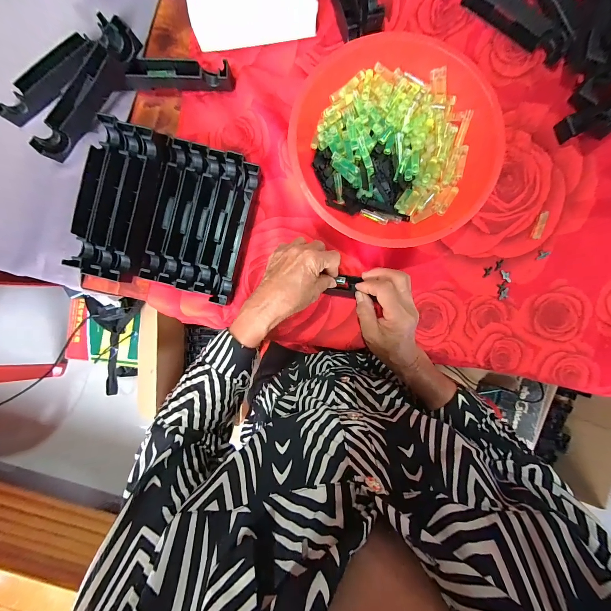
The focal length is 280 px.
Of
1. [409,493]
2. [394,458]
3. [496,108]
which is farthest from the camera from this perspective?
[496,108]

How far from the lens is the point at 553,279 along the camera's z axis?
416 mm

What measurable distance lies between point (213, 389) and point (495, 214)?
460 millimetres

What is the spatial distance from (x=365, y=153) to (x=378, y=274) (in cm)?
16.8

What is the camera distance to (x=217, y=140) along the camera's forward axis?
40.1 cm

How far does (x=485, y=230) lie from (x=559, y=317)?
177 millimetres

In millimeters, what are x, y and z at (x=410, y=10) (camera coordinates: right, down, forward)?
(153, -428, 402)

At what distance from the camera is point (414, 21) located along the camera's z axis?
402 millimetres

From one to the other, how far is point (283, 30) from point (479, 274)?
0.445 m

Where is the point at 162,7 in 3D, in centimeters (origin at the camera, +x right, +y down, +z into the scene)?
(-21.1, -43.8, 40.7)

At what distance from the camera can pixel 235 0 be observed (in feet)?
1.175

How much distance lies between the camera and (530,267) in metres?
0.409

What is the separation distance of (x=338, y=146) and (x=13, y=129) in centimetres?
46.5

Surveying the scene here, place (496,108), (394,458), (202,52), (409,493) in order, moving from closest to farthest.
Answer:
(409,493), (394,458), (496,108), (202,52)

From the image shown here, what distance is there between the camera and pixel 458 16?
1.313 ft

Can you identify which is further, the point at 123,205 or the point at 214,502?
the point at 123,205

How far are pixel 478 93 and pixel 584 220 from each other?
10.38 inches

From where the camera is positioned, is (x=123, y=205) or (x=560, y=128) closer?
(x=123, y=205)

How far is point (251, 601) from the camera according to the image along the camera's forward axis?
14.0cm

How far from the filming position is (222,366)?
30.2 centimetres

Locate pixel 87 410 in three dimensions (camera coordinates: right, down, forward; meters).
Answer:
(-0.783, 0.375, 0.993)

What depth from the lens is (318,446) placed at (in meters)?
0.238

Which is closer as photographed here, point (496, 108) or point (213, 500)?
point (213, 500)
